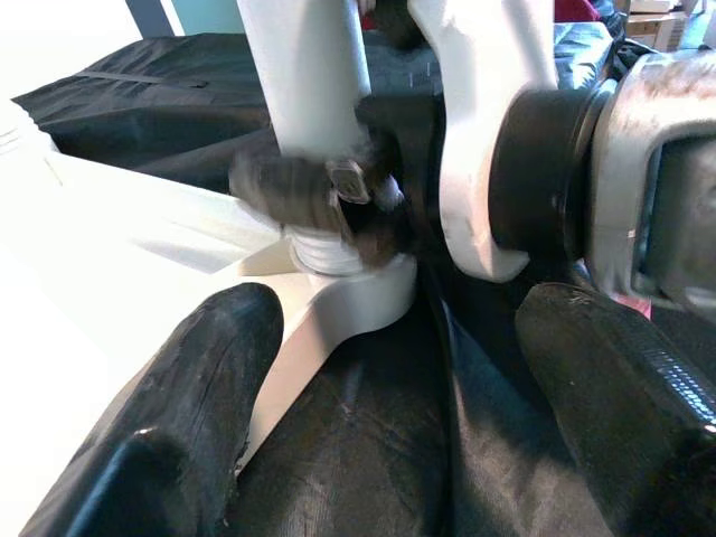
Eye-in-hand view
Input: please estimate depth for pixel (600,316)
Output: Around 7.6 cm.
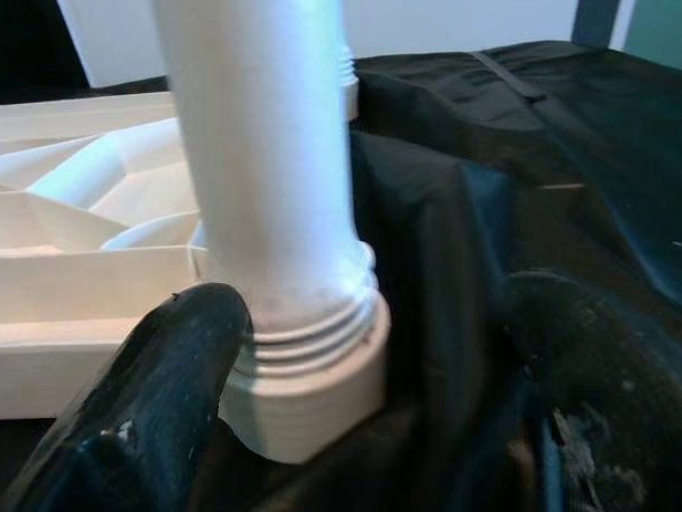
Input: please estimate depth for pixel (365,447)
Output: Around 10.0 cm.
